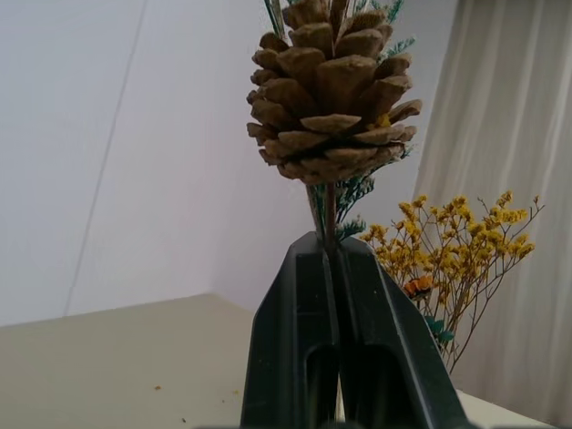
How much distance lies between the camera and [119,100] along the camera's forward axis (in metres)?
0.588

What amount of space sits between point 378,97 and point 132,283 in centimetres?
70.4

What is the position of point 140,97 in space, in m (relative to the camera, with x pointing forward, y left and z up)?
(0.622, 0.252, 0.203)

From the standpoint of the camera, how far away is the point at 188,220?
2.611 ft

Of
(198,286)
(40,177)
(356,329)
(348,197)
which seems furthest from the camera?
(198,286)

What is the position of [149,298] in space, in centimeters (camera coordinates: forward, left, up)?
(74.1, 28.1, -17.4)

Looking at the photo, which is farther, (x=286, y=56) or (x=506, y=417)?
(x=506, y=417)

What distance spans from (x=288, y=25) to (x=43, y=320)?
0.639m

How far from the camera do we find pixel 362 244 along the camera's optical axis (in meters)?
0.085

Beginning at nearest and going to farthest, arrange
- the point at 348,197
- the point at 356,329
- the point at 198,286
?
the point at 356,329
the point at 348,197
the point at 198,286

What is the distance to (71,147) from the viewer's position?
532 mm

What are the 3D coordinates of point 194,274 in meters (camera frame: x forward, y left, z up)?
(0.854, 0.217, -0.143)

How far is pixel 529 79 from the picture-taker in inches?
55.14

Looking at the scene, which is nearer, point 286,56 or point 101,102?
point 286,56

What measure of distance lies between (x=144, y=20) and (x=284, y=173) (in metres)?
0.639

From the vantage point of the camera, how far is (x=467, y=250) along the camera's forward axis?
0.893 feet

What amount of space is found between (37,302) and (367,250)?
60.6cm

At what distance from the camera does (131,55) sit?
23.20 inches

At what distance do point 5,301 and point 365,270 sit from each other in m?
0.588

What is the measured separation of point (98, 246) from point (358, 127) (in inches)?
24.70

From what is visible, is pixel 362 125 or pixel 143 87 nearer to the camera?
pixel 362 125

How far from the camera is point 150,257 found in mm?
719

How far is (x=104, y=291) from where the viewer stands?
0.635 metres
